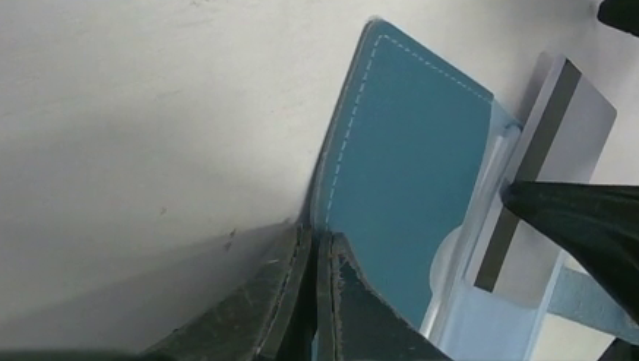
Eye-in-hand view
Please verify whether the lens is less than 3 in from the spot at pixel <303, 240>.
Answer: No.
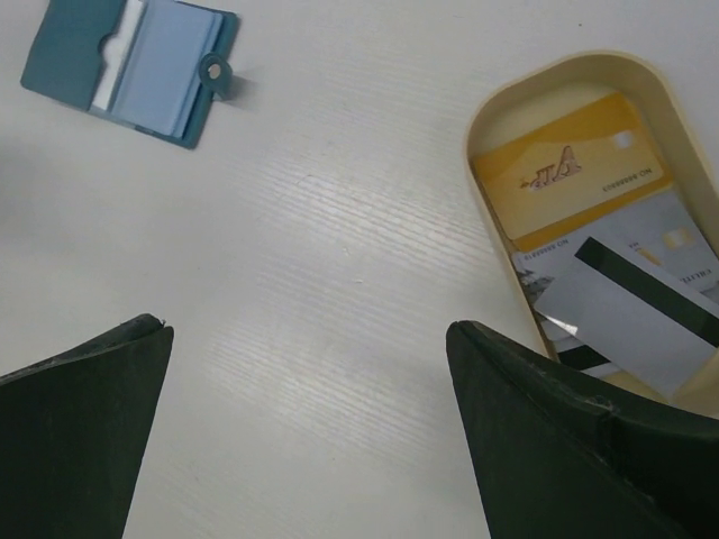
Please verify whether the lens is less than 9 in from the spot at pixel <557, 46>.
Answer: No.
